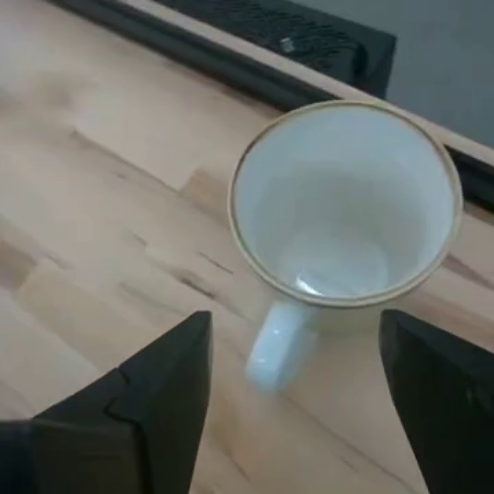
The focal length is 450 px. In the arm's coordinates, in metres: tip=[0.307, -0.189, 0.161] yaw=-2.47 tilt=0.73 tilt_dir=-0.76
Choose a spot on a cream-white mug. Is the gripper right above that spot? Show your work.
Cream-white mug: pixel (345, 196)
Going straight down, the gripper lands at: (307, 381)
Gap right in the picture ≈ 0.021 m
Gap up in the picture ≈ 0.074 m
Picture right, in the arm's axes = (cos(yaw), sin(yaw)) = (cos(-2.47), sin(-2.47)) = (-0.783, -0.622)
Picture up, in the arm's axes = (-sin(yaw), cos(yaw)) = (0.622, -0.783)
Move = gap right × picture right + gap up × picture up = 0.021 × (-0.783, -0.622) + 0.074 × (0.622, -0.783) = (0.030, -0.071) m
Target = tip + move = (0.307, -0.189) + (0.030, -0.071) = (0.337, -0.260) m
Distance to move = √(0.030² + (-0.071)²) = 0.077 m
Lined up (within 0.02 m)? 0.077 ≥ 0.02, so no
